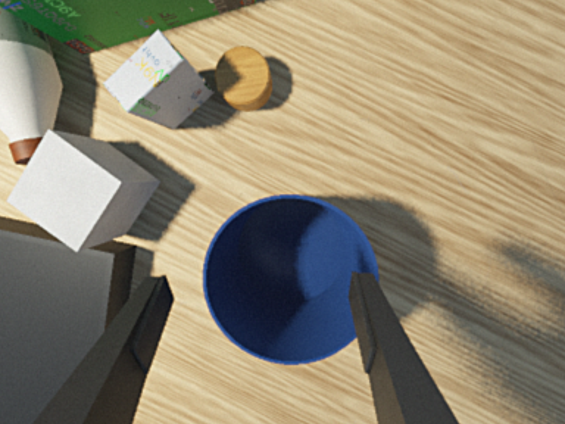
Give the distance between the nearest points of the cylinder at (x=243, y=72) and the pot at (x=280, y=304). 6.9 centimetres
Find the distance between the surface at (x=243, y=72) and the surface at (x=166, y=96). 5.7 centimetres
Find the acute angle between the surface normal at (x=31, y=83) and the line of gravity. 65 deg
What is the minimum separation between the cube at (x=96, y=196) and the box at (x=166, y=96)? 4.1 centimetres
